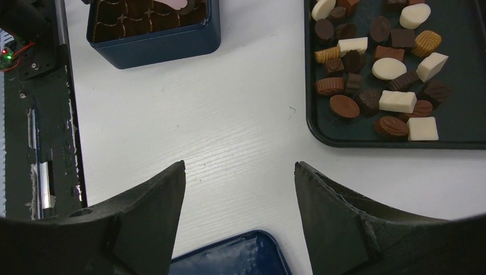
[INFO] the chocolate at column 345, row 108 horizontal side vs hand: right
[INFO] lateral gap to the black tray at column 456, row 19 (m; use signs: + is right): 0.29
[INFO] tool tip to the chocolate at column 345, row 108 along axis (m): 0.13
